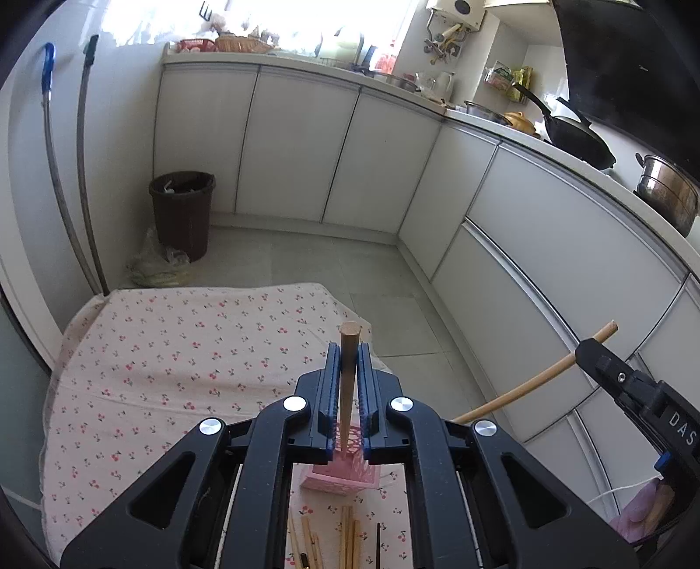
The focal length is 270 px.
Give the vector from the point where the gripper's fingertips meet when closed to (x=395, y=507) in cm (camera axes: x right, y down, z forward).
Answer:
(6.3, 27.2, 14.5)

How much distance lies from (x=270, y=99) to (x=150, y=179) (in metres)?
0.58

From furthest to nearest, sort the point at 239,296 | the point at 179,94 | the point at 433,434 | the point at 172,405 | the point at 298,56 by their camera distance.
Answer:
the point at 298,56, the point at 179,94, the point at 239,296, the point at 172,405, the point at 433,434

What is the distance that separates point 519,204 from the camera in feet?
2.18

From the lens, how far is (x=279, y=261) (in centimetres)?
106.3

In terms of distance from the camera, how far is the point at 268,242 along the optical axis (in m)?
1.14

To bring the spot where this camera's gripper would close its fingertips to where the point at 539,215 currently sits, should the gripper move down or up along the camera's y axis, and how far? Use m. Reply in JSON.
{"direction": "up", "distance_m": 0.231}

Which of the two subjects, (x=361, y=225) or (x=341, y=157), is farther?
(x=361, y=225)

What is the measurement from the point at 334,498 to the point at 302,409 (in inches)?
12.35

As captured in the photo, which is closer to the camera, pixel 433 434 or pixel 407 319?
pixel 433 434

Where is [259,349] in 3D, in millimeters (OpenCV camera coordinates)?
(-149, 106, 421)

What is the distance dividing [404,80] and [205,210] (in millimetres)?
1032

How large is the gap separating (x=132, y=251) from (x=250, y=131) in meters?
0.64

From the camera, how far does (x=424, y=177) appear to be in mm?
1141

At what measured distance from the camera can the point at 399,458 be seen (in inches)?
2.55

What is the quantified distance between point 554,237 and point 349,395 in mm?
716

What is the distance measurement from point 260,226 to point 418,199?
2.425 feet

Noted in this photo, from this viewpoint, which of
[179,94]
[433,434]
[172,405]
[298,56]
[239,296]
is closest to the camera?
[433,434]

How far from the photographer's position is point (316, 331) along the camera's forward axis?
0.49m

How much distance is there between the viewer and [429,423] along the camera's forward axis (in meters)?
0.07

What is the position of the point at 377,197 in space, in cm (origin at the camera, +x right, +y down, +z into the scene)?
(12.8, -40.9, 119.4)

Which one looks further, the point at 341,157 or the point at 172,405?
the point at 341,157

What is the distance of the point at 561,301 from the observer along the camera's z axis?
53.1 centimetres

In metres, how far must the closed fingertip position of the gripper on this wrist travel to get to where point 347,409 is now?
0.03

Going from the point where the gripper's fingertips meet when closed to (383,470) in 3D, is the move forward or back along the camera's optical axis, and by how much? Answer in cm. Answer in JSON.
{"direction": "forward", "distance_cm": 19.2}

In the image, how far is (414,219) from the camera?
3.993 feet

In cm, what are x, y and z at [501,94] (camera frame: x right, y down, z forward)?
(86.7, -109.9, 107.1)
